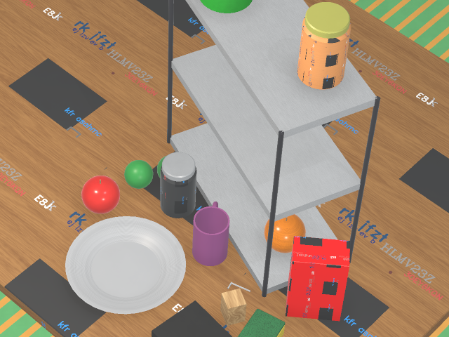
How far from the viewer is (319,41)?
7.524 feet

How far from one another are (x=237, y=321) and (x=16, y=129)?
2.099 ft

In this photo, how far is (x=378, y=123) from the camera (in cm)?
295.9

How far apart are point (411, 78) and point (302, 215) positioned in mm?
463

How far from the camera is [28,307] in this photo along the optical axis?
2637 mm

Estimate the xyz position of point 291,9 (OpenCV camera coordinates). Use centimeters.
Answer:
(11.7, -27.8, 250.4)

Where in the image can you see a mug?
(210, 235)

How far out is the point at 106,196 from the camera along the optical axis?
2732 millimetres

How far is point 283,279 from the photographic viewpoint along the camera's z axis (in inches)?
105.36

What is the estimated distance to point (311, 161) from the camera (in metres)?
2.573

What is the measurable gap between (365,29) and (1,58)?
0.789 metres

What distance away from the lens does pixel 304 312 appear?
263.0 cm

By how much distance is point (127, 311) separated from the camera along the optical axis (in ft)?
8.577

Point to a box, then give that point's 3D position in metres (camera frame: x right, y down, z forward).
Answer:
[317,278], at (0.165, 0.195, 2.544)

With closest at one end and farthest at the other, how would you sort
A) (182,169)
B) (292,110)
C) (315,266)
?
(292,110) < (315,266) < (182,169)

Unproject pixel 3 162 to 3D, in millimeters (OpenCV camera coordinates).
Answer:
(-441, -12, 2853)

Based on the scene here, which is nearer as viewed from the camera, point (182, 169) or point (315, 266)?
point (315, 266)

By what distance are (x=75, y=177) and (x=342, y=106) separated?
69.1 centimetres

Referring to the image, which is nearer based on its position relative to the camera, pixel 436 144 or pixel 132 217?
pixel 132 217
